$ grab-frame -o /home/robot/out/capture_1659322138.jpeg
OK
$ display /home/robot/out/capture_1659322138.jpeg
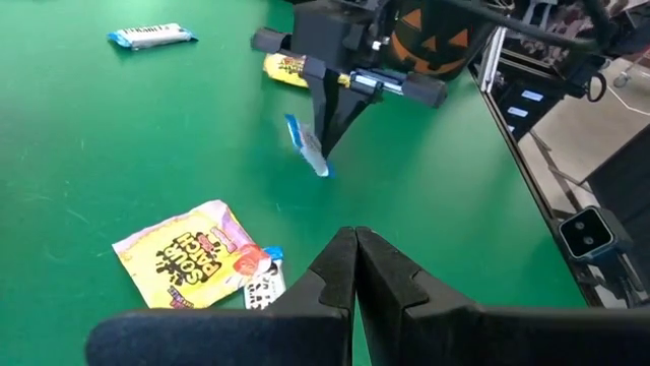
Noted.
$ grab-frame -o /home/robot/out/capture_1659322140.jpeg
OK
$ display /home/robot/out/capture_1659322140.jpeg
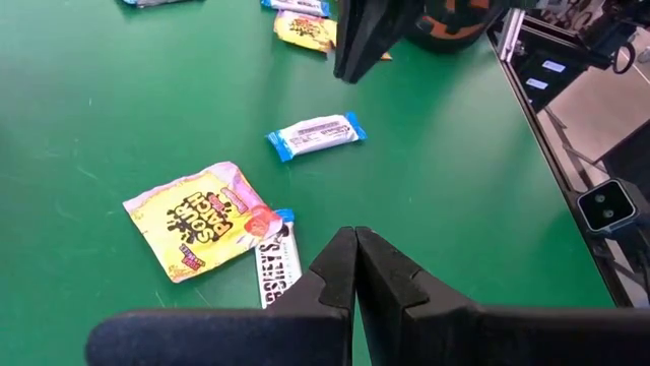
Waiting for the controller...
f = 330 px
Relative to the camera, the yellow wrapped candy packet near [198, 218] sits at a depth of 8.6 inches.
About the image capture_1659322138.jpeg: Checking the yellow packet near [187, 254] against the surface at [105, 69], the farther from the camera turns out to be the surface at [105, 69].
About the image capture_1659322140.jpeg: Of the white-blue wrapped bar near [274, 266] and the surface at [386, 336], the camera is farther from the white-blue wrapped bar near [274, 266].
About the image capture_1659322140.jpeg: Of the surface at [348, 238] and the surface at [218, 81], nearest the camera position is the surface at [348, 238].
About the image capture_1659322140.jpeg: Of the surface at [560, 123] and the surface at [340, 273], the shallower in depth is the surface at [340, 273].
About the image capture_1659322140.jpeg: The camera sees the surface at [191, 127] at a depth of 10.8 inches.
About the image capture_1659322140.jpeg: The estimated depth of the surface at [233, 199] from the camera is 9.2 inches.
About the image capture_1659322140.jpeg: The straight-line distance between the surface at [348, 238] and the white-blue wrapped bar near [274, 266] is 5.2 inches.
